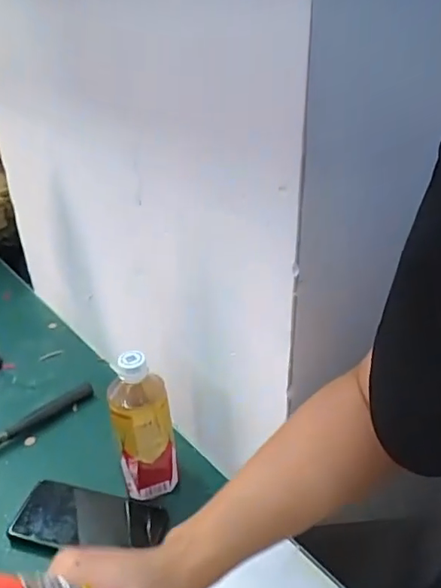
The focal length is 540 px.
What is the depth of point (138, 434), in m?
0.576
